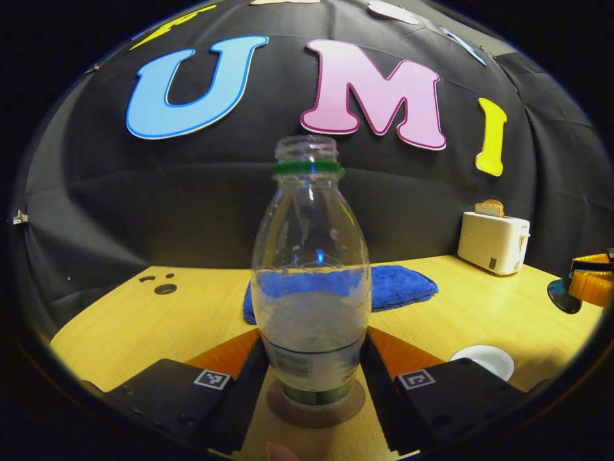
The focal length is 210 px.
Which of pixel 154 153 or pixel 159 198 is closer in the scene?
pixel 154 153

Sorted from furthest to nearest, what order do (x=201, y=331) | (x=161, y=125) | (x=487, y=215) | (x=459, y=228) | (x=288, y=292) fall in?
(x=459, y=228) → (x=487, y=215) → (x=161, y=125) → (x=201, y=331) → (x=288, y=292)

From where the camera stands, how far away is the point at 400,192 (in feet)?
1.419

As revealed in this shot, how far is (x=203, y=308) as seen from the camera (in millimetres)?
314

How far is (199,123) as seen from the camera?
308 mm

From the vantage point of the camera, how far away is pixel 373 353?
89mm

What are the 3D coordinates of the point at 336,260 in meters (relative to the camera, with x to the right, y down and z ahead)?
(0.011, 0.013, 0.078)

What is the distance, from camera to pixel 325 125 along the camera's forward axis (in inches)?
13.72

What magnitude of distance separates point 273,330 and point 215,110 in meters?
0.413

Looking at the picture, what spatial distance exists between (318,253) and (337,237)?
0.010 m

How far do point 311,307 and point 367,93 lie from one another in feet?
1.492

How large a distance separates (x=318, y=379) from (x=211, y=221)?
39.7 centimetres

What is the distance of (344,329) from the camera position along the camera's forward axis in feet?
0.267

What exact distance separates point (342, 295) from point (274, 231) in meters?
0.040

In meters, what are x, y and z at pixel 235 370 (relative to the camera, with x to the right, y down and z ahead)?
(-0.034, 0.073, 0.071)

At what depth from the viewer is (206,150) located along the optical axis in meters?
0.339

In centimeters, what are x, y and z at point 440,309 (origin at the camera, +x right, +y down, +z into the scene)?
(23.9, 16.1, 29.0)

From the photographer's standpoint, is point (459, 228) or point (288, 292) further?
point (459, 228)

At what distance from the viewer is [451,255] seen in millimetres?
549

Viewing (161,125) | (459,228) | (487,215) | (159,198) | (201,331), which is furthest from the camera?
(459,228)

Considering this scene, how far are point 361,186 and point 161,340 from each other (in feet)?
1.592

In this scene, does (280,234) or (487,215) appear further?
(487,215)

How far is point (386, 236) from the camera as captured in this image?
47.5 centimetres
